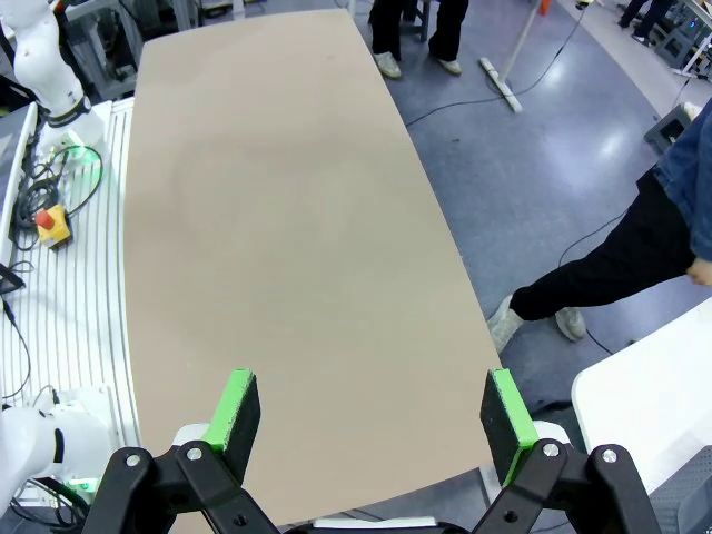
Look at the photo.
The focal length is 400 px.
- For my depth test, please say which of pixel x=635, y=108 and pixel x=53, y=233 is the farther object.
- Pixel x=635, y=108
- Say how far pixel x=635, y=108 is from pixel x=299, y=46.
- About 278.2cm
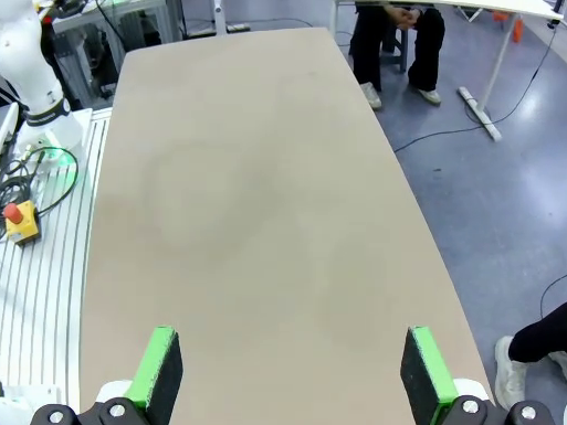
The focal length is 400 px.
- For my depth test, please say which of pixel x=537, y=268 and pixel x=273, y=231 is the farther object.
- Pixel x=537, y=268
- Say how far pixel x=273, y=231 is from pixel x=325, y=112.
- About 33.7cm
